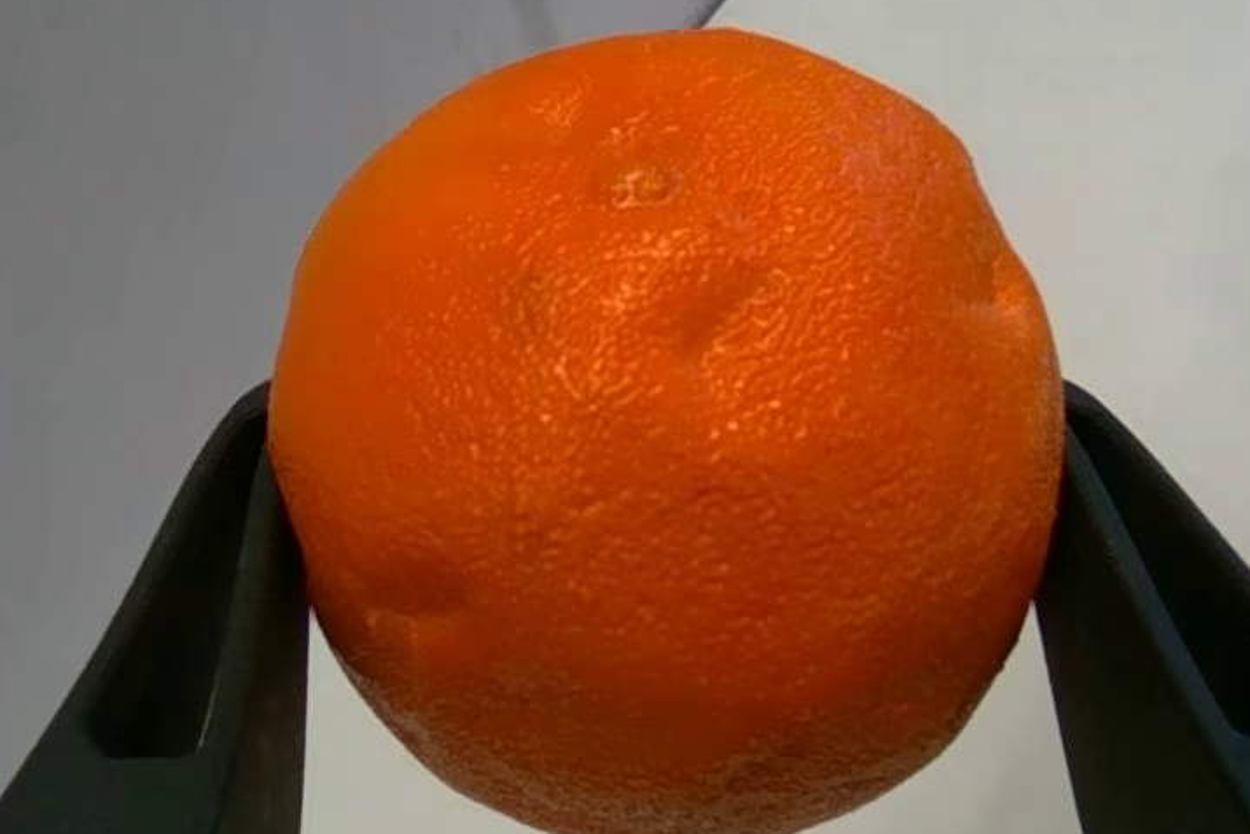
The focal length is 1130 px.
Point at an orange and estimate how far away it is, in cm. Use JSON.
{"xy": [668, 394], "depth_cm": 7.6}
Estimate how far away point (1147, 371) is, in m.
0.42
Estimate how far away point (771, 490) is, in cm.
7.7
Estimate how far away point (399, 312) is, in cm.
8.6
